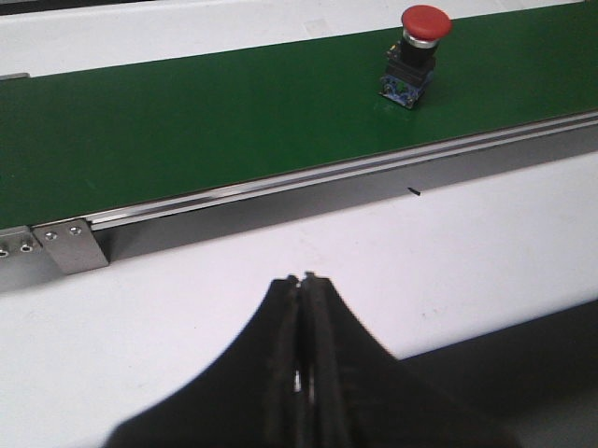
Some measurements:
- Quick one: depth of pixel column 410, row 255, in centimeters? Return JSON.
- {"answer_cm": 39.5}
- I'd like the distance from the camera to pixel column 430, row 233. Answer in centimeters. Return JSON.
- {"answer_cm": 40.9}
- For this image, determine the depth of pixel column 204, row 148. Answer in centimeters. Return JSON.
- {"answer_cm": 35.5}
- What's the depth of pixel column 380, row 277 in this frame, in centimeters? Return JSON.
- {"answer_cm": 38.1}
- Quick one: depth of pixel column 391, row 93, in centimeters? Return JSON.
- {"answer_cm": 39.4}
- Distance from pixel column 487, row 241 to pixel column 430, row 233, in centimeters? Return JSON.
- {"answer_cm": 5.0}
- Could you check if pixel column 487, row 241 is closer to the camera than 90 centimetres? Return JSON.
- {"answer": true}
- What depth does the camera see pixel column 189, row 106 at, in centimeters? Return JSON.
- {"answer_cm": 37.9}
